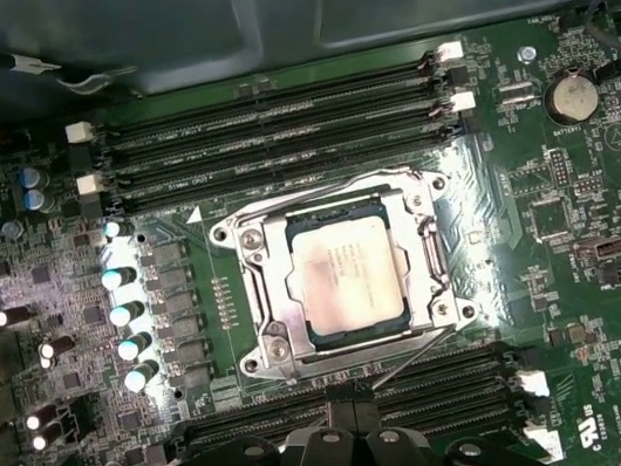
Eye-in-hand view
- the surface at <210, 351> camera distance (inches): 7.7
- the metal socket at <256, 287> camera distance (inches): 7.5
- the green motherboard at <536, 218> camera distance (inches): 7.8
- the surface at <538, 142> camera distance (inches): 7.8
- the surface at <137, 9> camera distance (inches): 5.3
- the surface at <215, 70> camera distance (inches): 7.4
